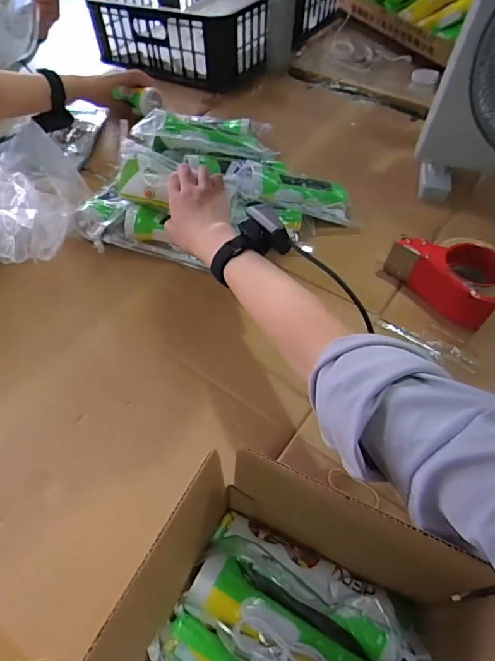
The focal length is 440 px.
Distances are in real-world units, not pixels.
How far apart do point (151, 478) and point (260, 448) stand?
4.76 inches

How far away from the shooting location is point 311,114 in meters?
0.963

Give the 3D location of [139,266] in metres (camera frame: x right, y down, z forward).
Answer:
(-0.156, -0.091, 0.629)

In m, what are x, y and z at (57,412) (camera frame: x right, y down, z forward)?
(-0.218, 0.094, 0.492)

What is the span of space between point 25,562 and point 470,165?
2.568ft

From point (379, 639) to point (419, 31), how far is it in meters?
1.066

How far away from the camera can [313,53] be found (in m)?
1.032

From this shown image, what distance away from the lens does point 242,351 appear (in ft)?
1.788

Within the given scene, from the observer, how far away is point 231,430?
49.0 cm

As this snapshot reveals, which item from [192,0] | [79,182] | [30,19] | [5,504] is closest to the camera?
[5,504]

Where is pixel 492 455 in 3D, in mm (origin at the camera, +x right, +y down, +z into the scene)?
(124, 64, 233)

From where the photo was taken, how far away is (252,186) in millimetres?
643

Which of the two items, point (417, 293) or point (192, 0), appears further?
point (192, 0)

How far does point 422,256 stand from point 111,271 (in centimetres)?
41.9

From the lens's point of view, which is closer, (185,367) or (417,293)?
(185,367)

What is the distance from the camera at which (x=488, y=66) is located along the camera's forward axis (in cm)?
64.7

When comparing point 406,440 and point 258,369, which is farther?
point 258,369

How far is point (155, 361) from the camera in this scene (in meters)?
0.542

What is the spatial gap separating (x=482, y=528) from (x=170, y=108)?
0.916 metres

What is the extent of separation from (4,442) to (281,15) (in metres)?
0.905

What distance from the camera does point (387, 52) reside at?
100.2 centimetres

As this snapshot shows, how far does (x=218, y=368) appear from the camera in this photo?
1.757 ft

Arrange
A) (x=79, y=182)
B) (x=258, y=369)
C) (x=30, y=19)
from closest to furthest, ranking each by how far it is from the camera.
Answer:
(x=258, y=369)
(x=79, y=182)
(x=30, y=19)
